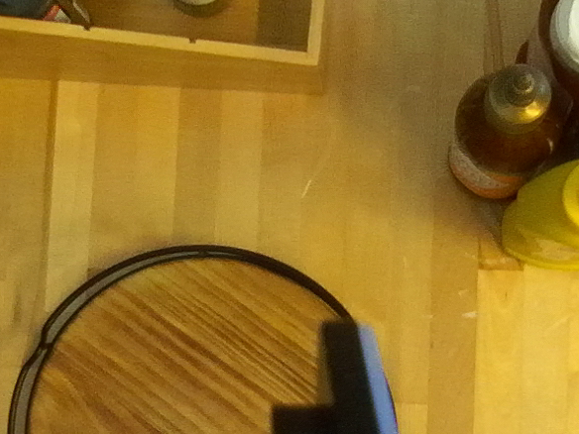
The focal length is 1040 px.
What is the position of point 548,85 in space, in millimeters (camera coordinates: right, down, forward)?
(129, -65, 534)

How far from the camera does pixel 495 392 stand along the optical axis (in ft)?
2.13

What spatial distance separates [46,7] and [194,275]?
18.5cm

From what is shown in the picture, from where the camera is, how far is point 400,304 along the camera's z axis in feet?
2.18

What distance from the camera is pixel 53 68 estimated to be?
2.225 ft

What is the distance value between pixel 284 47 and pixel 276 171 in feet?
0.27

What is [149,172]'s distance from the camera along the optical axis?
27.27 inches

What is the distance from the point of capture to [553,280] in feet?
2.16

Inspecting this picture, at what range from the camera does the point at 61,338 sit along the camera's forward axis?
655 mm

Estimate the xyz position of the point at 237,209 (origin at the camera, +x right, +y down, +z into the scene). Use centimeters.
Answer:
(-3.5, -0.4, 68.4)

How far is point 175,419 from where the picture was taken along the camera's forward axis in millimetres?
641

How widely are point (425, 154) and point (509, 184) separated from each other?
0.287 feet

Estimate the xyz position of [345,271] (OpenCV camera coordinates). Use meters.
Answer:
(0.035, 0.036, 0.670)

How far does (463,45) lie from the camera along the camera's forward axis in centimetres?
68.5

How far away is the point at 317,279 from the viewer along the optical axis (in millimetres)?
671
